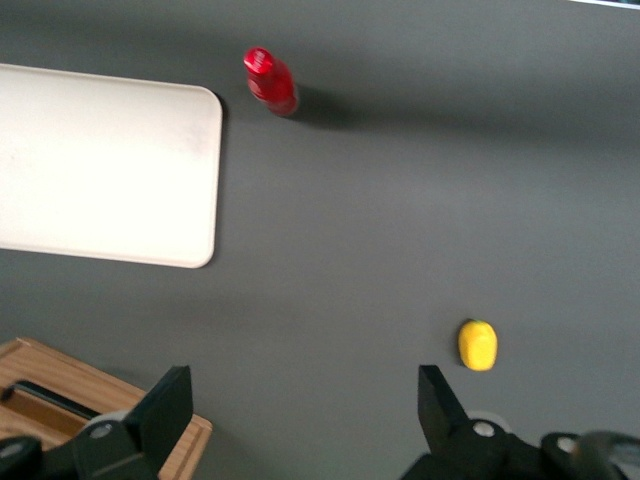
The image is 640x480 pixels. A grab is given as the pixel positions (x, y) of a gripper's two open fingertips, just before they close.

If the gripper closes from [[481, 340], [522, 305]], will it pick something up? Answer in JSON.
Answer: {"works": false, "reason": "finger_hits_object"}

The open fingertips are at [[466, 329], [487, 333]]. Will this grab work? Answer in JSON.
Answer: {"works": false, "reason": "too_narrow"}

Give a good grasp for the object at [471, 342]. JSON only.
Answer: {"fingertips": [[446, 341], [502, 337]]}

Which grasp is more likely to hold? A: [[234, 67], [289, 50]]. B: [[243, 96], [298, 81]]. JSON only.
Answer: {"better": "A", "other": "slips"}

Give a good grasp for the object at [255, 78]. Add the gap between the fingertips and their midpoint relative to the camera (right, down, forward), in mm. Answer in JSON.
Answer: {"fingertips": [[266, 107], [278, 37]], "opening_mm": 74, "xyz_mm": [-56, -180, 413]}

